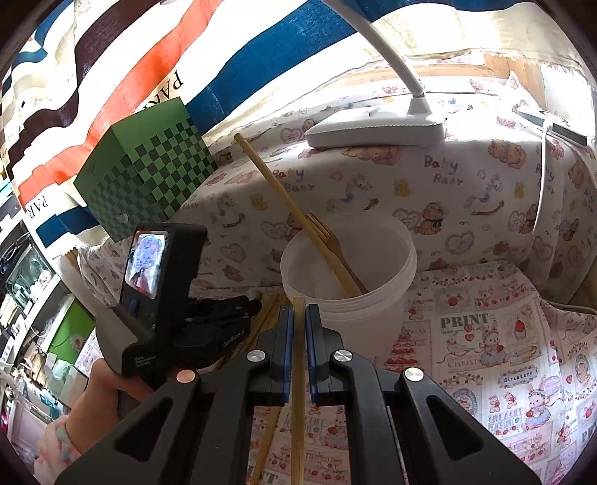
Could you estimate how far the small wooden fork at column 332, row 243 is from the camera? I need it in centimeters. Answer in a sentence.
It's about 18.5 cm away.
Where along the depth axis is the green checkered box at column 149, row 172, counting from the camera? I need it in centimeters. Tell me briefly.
Estimated at 20.4 cm.
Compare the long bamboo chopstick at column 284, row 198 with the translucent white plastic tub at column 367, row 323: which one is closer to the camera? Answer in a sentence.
Pretty sure it's the translucent white plastic tub.
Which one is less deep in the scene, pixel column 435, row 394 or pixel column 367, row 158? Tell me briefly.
pixel column 435, row 394
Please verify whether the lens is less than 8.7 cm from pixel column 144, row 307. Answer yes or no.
No
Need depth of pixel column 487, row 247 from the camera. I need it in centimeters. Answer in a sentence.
It's 19.1 cm away.
